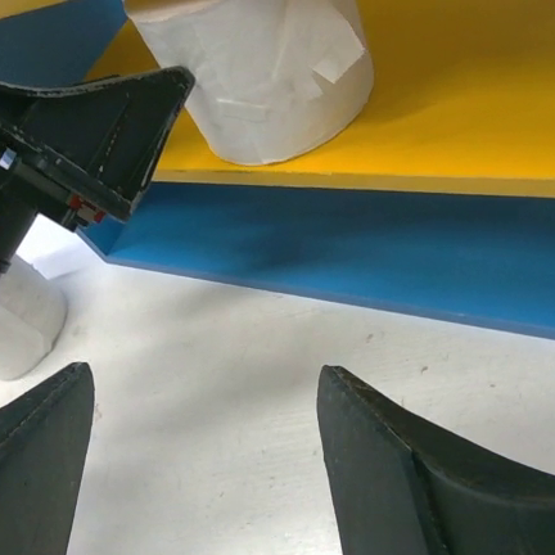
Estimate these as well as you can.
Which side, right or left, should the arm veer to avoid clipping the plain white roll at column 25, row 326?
Right.
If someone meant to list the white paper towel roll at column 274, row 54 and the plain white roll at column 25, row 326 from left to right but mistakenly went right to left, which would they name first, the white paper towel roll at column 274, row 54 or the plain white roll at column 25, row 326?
The white paper towel roll.
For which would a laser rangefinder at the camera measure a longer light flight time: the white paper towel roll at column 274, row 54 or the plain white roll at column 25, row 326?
The plain white roll.
